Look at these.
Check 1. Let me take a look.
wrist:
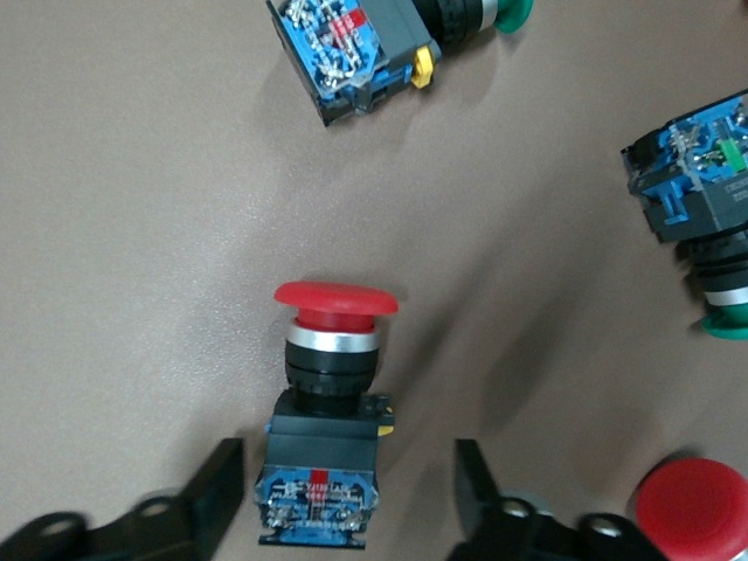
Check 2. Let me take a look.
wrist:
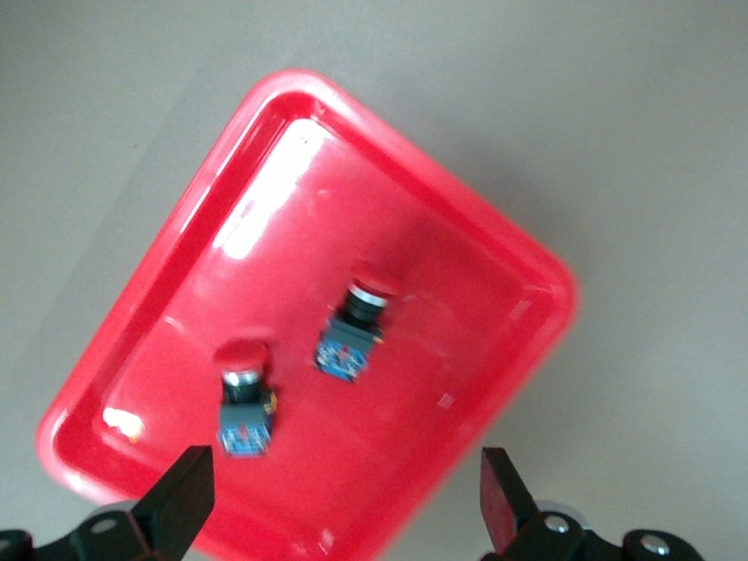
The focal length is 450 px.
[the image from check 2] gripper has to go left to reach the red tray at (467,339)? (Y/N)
N
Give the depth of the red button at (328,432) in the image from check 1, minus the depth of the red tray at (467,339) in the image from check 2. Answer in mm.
-209 mm
